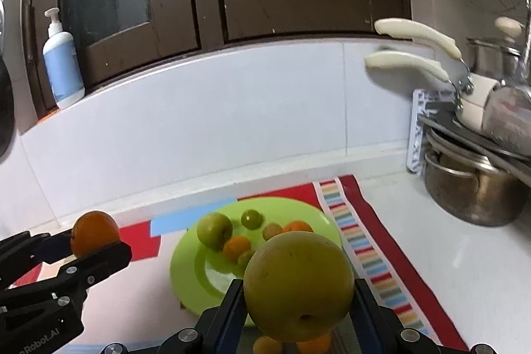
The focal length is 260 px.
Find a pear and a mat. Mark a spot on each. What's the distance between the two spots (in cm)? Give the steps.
Pear: at (299, 285), depth ≈ 9.6 cm
Mat: at (381, 262), depth ≈ 31.2 cm
Offset across the image ≈ 10.8 cm
Depth offset = 31.2 - 9.6 = 21.6 cm
Distance = sqrt(offset across the image^2 + depth offset^2) = sqrt(10.8^2 + 21.6^2) = 24.1 cm
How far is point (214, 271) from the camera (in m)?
0.316
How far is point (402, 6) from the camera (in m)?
0.367
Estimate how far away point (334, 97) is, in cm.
39.2
